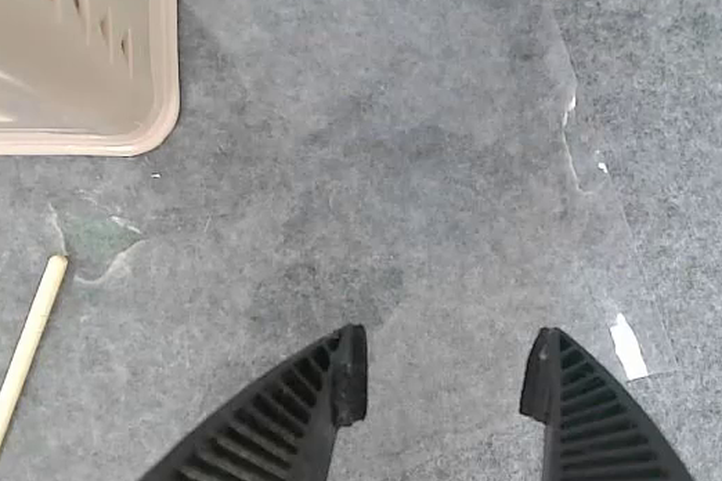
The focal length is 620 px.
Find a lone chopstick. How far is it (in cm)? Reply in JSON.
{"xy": [18, 384], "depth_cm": 21.1}
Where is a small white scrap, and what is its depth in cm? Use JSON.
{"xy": [627, 346], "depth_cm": 24.0}
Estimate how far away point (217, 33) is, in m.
0.221
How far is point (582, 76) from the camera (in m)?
0.238
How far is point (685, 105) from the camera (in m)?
0.243
